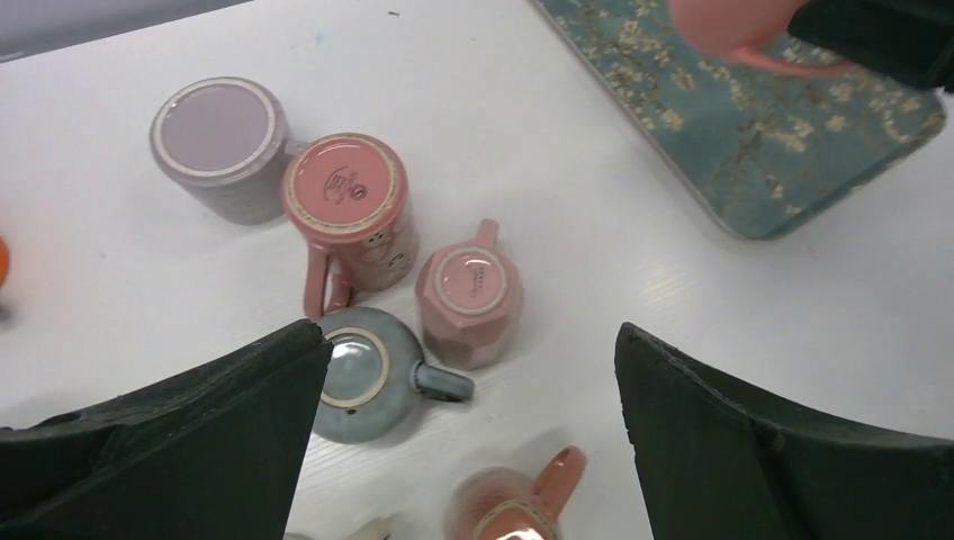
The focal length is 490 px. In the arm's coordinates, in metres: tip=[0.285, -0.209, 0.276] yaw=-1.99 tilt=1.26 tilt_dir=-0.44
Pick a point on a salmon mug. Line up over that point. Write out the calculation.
Salmon mug: at (507, 505)
Spot straight below the gripper: (459, 414)
Error right in the picture: about 0.028 m
Error up in the picture: about -0.061 m
Picture right, in the arm's axes = (cos(yaw), sin(yaw)) = (cos(-1.99), sin(-1.99)) = (-0.407, -0.913)
Picture up, in the arm's axes = (-sin(yaw), cos(yaw)) = (0.913, -0.407)
Move = error right * picture right + error up * picture up = 0.028 * (-0.407, -0.913) + (-0.061) * (0.913, -0.407) = (-0.067, -0.001) m
Goal = tip + move = (0.285, -0.209) + (-0.067, -0.001) = (0.218, -0.210) m
Distance to move = sqrt((-0.067)^2 + (-0.001)^2) = 0.067 m
Already lined up (within 0.02 m)? 0.067 >= 0.02, so no
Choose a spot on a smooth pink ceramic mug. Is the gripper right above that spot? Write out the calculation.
Smooth pink ceramic mug: at (345, 177)
Spot straight below the gripper: (459, 414)
Error right in the picture: about -0.084 m
Error up in the picture: about 0.146 m
Picture right, in the arm's axes = (cos(yaw), sin(yaw)) = (cos(-1.99), sin(-1.99)) = (-0.407, -0.913)
Picture up, in the arm's axes = (-sin(yaw), cos(yaw)) = (0.913, -0.407)
Move = error right * picture right + error up * picture up = -0.084 * (-0.407, -0.913) + 0.146 * (0.913, -0.407) = (0.167, 0.017) m
Goal = tip + move = (0.285, -0.209) + (0.167, 0.017) = (0.452, -0.192) m
Distance to move = sqrt(0.167^2 + 0.017^2) = 0.168 m
Lined up (within 0.02 m)? 0.168 >= 0.02, so no
